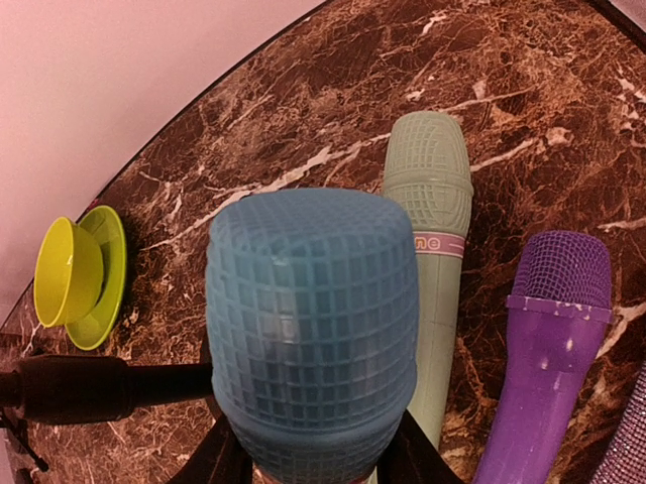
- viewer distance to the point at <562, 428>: 10.1 centimeters.
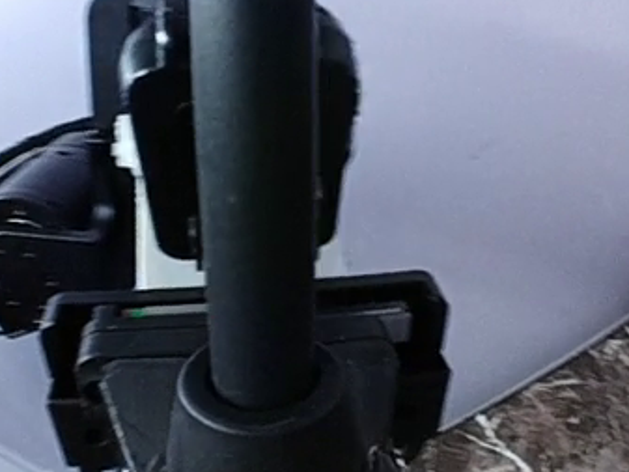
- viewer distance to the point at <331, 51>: 9.2 centimeters.
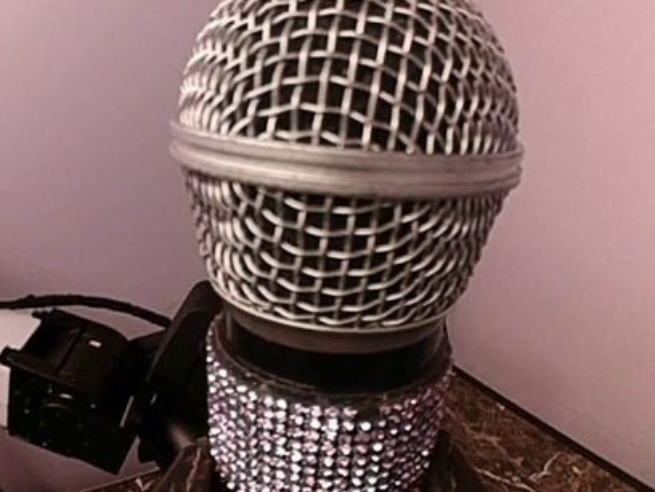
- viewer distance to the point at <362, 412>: 6.9 centimeters.
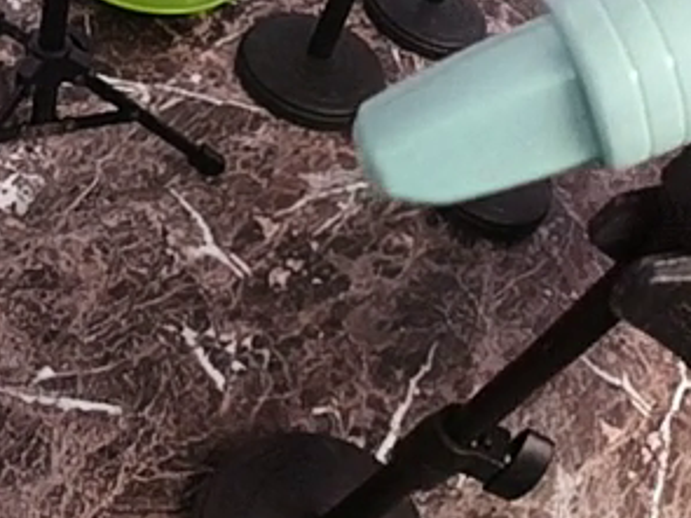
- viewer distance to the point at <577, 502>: 43.4 centimeters.
